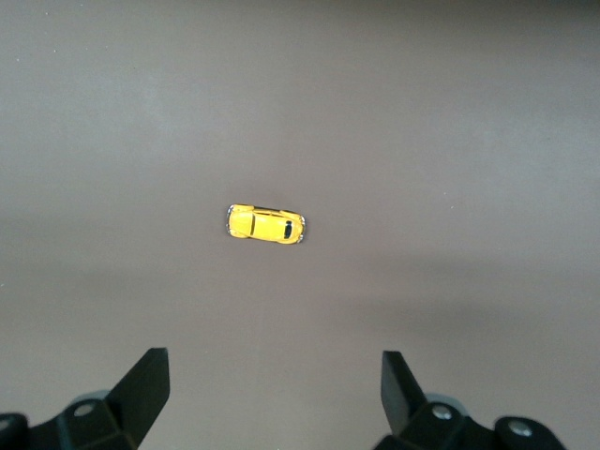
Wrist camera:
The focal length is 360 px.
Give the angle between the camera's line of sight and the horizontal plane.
82 degrees.

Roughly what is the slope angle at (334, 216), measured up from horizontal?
0 degrees.

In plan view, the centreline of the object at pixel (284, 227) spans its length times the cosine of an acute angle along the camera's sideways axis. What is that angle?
8 degrees.

